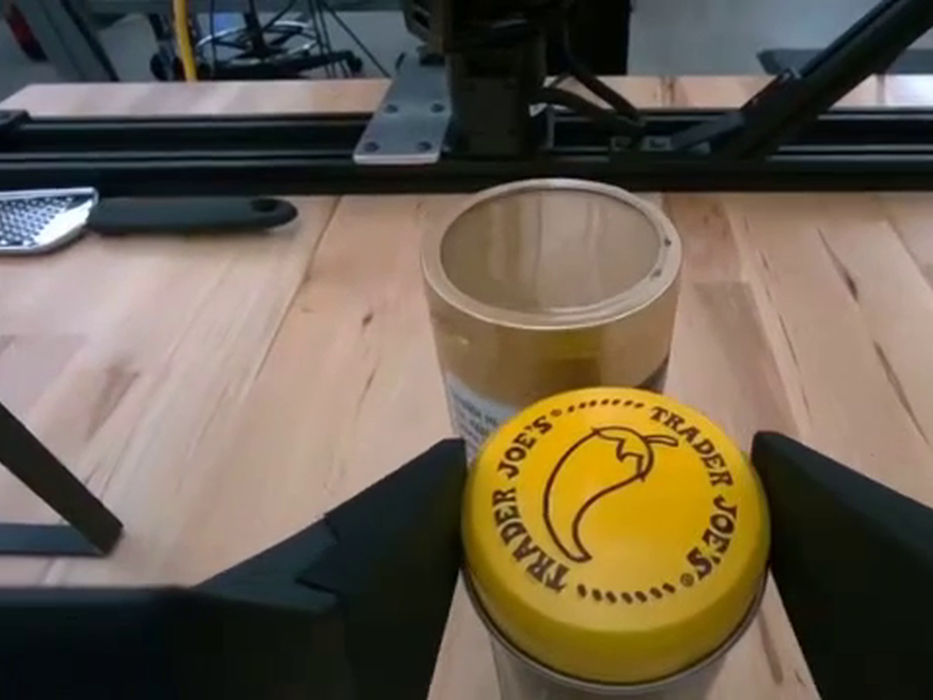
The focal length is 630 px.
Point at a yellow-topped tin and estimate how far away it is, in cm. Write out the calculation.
Location: (617, 518)
Endpoints: (463, 536), (768, 536)
Size in pixels = 768 - 463 = 305 px
Real size: about 4.5 cm
Distance from the camera = focal length * real size / size in pixels = 630 * 4.5 / 305 = 9.3 cm
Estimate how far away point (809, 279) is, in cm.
32.5
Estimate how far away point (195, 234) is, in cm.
36.1
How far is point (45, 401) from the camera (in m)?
0.27
